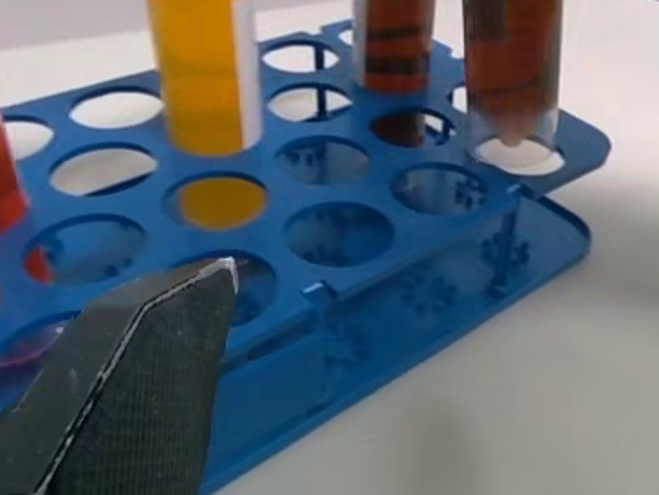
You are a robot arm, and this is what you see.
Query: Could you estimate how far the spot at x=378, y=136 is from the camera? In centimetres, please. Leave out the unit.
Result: 24.0
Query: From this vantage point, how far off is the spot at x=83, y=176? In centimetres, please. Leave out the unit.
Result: 22.6
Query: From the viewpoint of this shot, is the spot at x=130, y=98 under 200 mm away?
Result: No.
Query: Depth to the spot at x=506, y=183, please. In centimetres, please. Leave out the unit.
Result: 20.4
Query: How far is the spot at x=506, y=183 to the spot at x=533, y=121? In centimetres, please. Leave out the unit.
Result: 1.9
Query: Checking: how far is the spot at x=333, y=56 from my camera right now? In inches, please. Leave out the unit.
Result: 11.6
